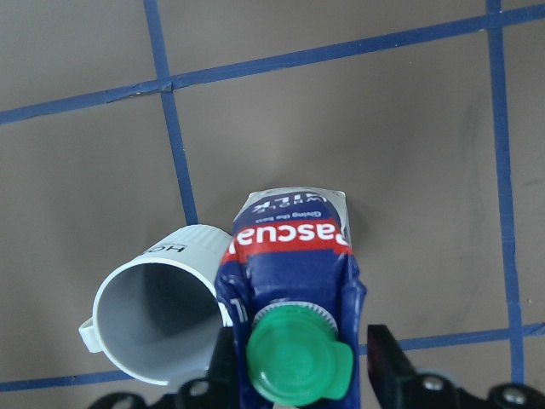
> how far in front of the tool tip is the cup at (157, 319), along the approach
About 0.134 m, forward only.
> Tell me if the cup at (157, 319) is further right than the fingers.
No
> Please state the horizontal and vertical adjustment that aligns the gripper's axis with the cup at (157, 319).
It's 0.100 m left and 0.040 m down.
